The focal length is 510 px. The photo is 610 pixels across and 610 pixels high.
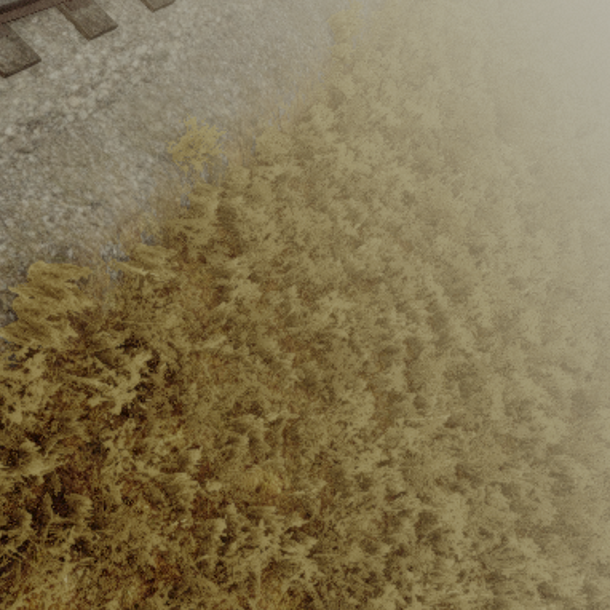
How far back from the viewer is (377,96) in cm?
954

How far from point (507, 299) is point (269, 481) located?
5550 millimetres

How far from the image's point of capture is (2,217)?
152 inches

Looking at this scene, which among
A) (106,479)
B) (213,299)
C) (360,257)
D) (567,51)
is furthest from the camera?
(567,51)

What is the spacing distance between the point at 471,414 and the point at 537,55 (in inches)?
546

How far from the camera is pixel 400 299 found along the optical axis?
23.4ft

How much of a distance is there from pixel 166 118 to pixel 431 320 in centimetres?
473

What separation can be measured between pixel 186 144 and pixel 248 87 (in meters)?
1.79

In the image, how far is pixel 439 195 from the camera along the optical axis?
858 centimetres

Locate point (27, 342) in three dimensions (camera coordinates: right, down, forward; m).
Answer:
(-1.99, 0.27, 3.54)

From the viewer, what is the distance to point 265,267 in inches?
222

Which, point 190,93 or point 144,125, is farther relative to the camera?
point 190,93

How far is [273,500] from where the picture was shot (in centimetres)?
501

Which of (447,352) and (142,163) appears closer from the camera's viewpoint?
(142,163)

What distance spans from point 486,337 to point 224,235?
4498mm

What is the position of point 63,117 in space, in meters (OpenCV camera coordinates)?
(-2.20, -1.70, 4.49)

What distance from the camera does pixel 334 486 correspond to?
18.1ft

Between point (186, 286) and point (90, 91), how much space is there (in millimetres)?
2064

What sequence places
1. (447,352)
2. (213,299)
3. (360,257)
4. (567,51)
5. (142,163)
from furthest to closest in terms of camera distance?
(567,51) > (447,352) > (360,257) > (213,299) > (142,163)

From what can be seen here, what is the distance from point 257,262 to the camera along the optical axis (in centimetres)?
574

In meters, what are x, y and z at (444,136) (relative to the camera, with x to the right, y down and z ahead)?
(2.56, -3.13, 9.66)

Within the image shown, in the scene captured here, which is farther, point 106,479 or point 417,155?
point 417,155

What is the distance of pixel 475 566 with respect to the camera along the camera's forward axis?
237 inches
